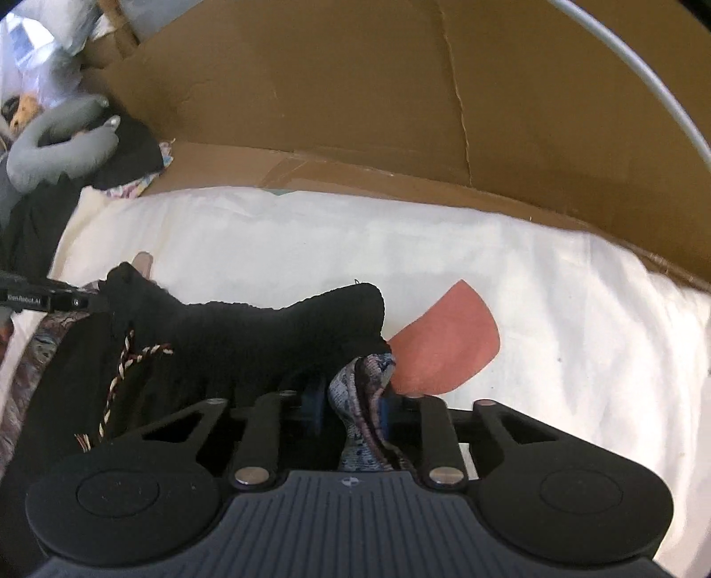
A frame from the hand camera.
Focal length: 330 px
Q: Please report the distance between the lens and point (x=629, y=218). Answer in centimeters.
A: Maybe 16.3 centimeters.
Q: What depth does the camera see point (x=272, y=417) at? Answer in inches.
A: Close to 3.1 inches.
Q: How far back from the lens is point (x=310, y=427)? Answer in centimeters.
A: Approximately 8.9 centimeters.
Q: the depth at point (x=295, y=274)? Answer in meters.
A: Estimated at 0.227 meters.
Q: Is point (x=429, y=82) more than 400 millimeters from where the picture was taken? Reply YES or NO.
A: NO
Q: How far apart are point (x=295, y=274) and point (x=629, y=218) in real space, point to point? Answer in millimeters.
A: About 243 millimeters apart.
